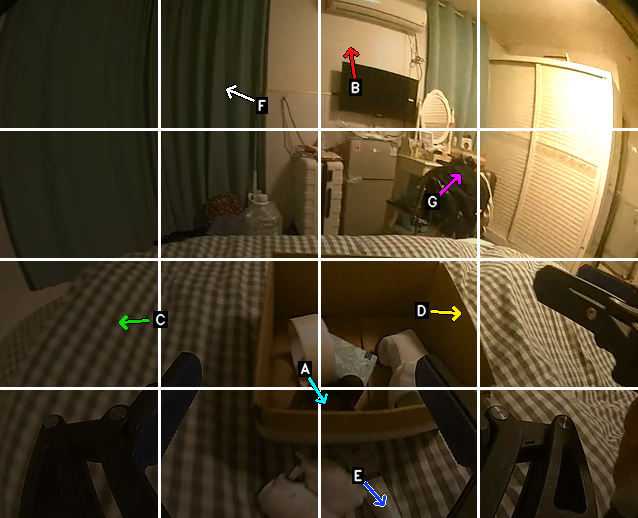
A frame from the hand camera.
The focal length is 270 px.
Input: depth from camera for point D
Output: 26.8 cm
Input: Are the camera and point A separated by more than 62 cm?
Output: No
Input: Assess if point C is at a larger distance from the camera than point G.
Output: No
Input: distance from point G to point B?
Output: 139.5 cm
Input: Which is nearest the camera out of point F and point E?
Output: Point E
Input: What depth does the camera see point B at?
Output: 167.3 cm
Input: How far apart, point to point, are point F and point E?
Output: 228.9 cm
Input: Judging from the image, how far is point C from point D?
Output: 37.5 cm
